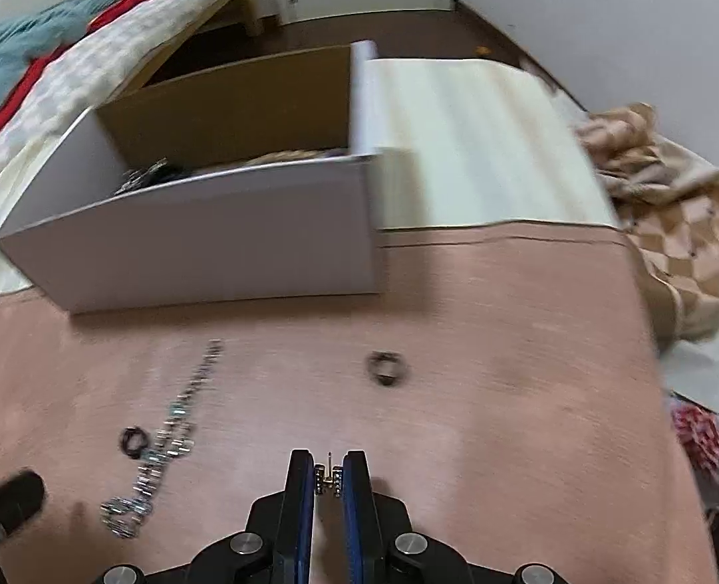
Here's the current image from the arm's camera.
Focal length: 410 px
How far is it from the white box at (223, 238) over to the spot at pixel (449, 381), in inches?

That's roughly 4.0 inches.

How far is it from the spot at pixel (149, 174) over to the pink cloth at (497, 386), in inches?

That's roughly 9.3 inches.

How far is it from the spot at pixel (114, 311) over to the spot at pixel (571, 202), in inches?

That's roughly 10.1 inches.

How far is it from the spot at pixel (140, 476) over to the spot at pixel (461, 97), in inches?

That's roughly 12.1 inches.

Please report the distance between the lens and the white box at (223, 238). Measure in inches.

Estimated at 6.0 inches.

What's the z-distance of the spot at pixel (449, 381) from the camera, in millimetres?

I'd say 153 millimetres.

